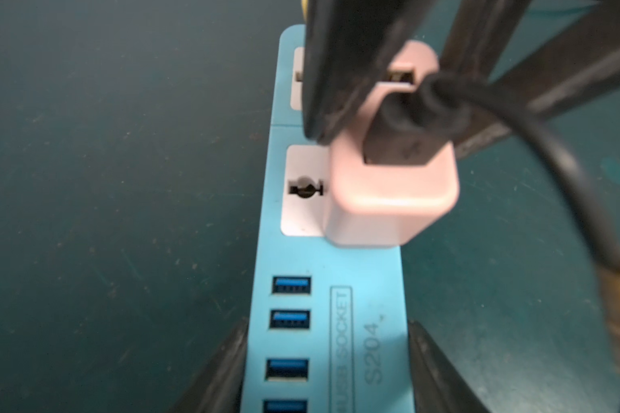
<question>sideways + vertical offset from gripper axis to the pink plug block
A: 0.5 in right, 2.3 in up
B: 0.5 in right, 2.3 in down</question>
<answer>A: 0.5 in right, 2.3 in up</answer>
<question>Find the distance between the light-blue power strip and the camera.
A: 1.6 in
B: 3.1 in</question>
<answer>B: 3.1 in</answer>
